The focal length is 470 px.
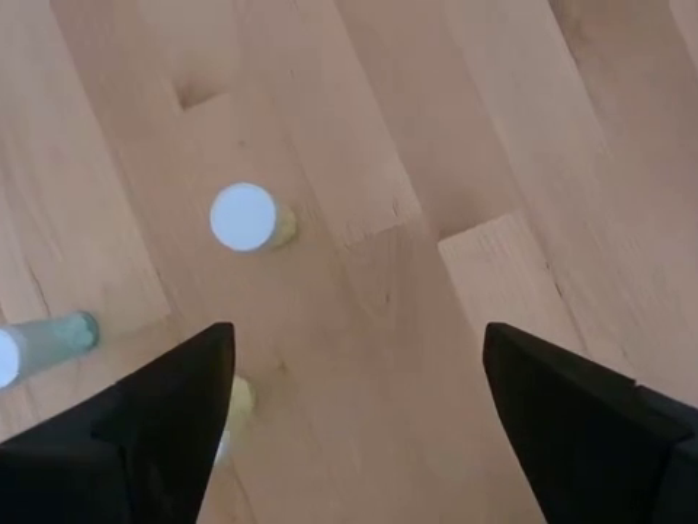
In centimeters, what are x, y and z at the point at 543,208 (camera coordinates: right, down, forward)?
(9.4, -2.6, 23.3)

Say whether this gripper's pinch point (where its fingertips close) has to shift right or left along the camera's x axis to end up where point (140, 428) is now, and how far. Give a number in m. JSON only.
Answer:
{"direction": "left", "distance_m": 0.031}

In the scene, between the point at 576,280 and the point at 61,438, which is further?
the point at 576,280

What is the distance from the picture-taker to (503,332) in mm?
101

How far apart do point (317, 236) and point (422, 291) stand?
0.06m

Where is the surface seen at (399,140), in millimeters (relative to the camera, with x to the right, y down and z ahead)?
(25, -61, 237)

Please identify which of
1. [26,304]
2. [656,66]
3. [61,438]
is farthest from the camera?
[26,304]

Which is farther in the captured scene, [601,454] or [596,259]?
[596,259]

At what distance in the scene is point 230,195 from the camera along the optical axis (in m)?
0.18

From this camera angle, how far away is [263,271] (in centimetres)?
24.2

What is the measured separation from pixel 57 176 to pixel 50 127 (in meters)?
0.03

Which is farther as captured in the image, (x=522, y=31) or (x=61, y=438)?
(x=522, y=31)

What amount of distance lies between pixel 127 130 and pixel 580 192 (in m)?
0.23

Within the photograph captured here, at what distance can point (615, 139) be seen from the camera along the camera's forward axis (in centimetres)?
23.0

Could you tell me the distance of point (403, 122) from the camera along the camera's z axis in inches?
9.31

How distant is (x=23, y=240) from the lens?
250mm

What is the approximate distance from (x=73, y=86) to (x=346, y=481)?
25.6cm

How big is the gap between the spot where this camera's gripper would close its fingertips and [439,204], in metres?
0.14

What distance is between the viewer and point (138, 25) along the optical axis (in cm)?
24.3

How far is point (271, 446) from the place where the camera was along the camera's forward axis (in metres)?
0.24

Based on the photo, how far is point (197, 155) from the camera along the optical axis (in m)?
0.24

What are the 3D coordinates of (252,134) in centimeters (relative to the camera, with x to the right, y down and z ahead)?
(-5.0, -6.6, 24.1)

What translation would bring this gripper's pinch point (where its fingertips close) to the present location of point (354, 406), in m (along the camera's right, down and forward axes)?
(-0.002, 0.056, 0.132)

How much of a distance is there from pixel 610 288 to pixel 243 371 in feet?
0.61

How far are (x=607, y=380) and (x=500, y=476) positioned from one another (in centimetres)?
18.5

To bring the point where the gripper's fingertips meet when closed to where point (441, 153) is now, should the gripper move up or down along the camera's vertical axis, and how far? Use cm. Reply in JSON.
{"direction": "up", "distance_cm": 7.2}

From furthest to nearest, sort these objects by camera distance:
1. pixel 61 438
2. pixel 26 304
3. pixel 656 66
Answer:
pixel 26 304, pixel 656 66, pixel 61 438
